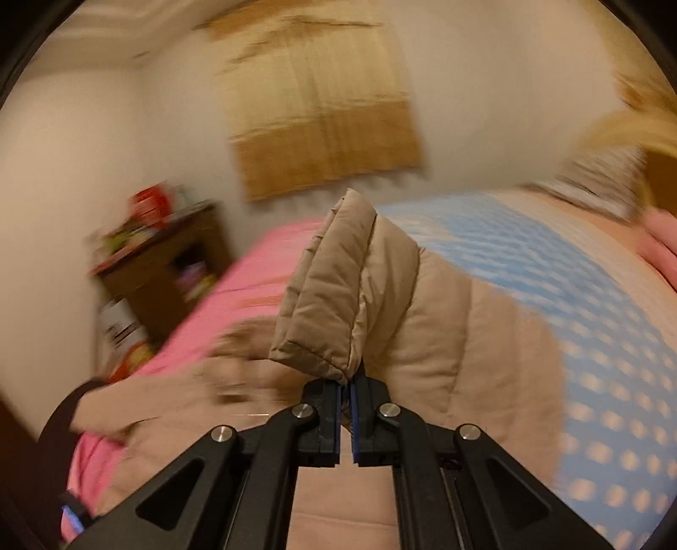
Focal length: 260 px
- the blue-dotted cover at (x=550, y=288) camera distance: 0.4 metres
